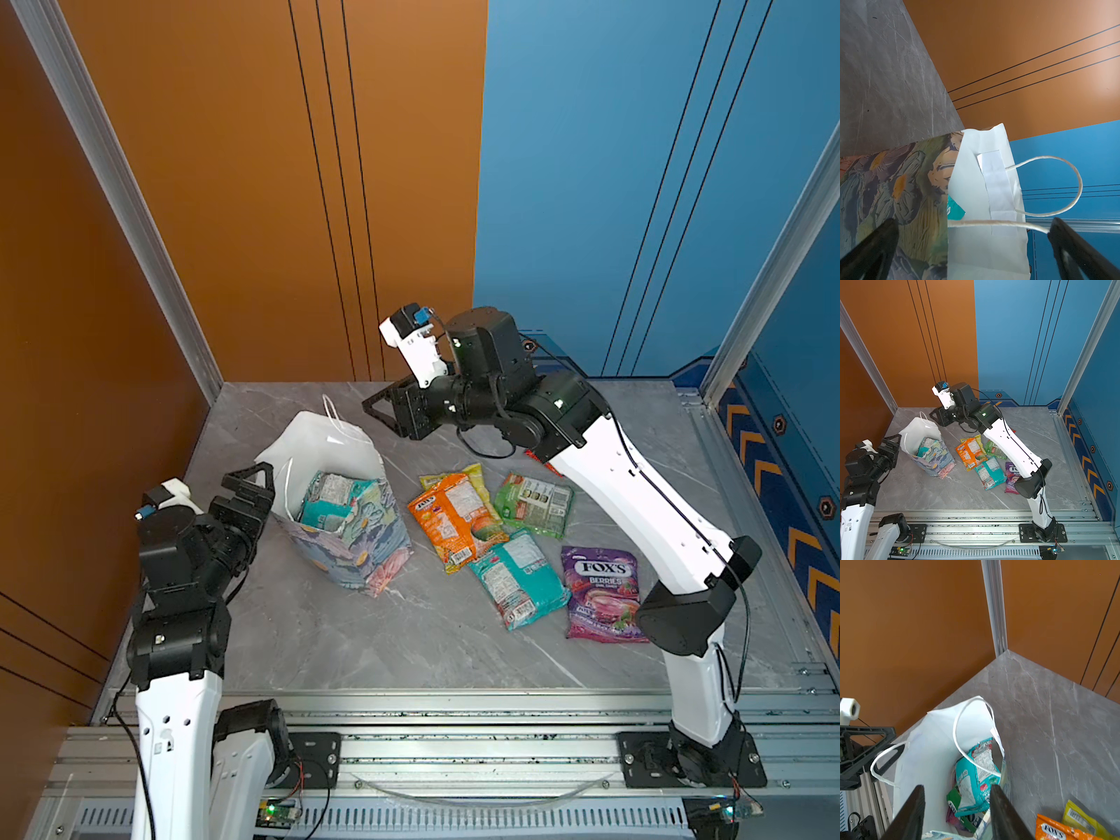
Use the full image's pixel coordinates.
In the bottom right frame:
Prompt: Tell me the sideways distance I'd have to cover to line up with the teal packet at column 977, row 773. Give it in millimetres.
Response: 47 millimeters right

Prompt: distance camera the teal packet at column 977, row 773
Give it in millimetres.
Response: 383 millimeters

